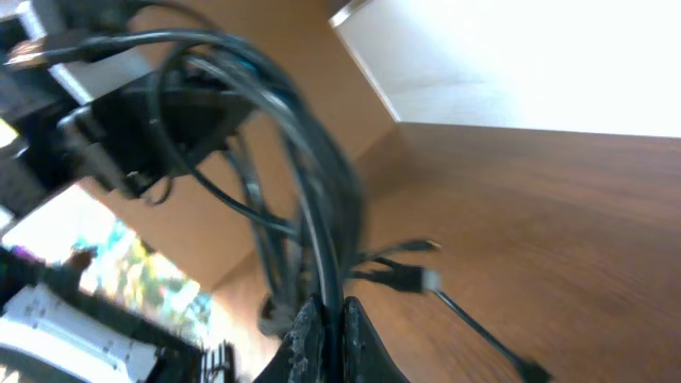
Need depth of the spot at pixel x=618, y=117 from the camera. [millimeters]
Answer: 501mm
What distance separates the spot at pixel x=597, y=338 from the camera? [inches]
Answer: 13.3in
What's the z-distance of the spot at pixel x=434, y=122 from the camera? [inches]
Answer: 37.7in
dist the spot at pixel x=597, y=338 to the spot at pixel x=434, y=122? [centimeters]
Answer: 70.4cm
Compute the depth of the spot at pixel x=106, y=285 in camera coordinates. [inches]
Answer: 91.5in
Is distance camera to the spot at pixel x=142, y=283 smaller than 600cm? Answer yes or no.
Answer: Yes
